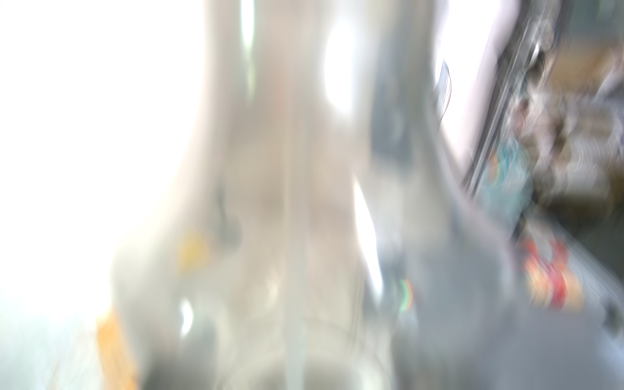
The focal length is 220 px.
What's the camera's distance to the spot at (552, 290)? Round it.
About 50 cm.

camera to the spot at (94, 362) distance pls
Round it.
About 42 cm.

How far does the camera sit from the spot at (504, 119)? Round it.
About 54 cm.

